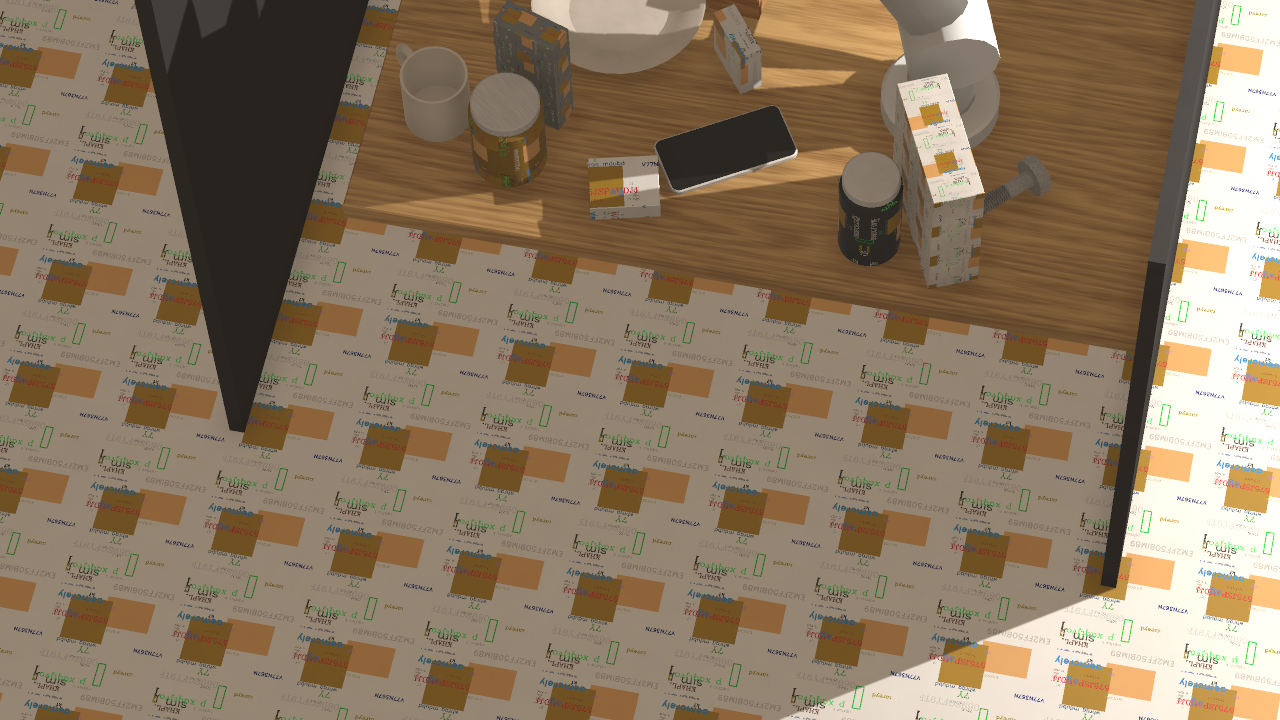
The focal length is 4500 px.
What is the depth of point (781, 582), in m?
5.734
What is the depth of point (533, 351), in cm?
590.6
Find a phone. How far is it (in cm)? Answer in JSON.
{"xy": [725, 149], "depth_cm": 531.4}
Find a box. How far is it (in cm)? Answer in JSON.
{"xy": [938, 181], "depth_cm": 507.0}
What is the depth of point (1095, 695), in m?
5.647
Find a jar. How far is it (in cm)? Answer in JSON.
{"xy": [870, 209], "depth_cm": 512.8}
